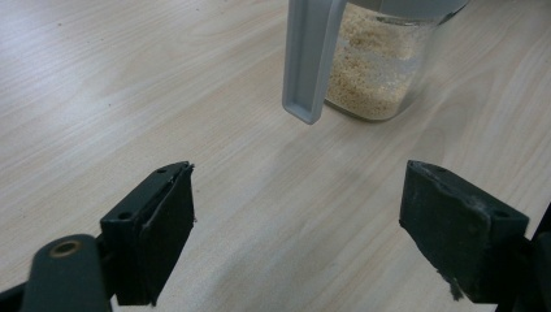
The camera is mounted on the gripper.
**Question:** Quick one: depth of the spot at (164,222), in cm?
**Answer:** The camera is separated from the spot at (164,222) by 7.4 cm.

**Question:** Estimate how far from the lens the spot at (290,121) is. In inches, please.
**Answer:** From the viewpoint of this photo, the spot at (290,121) is 7.0 in away.

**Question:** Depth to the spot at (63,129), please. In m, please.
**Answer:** From the viewpoint of this photo, the spot at (63,129) is 0.176 m away.

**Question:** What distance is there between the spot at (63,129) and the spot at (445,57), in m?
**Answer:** A string stretched from the spot at (63,129) to the spot at (445,57) would measure 0.272 m.

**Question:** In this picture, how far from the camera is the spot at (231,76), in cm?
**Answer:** Measured from the camera, the spot at (231,76) is 20.4 cm away.

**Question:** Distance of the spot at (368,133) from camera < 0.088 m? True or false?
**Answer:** False.

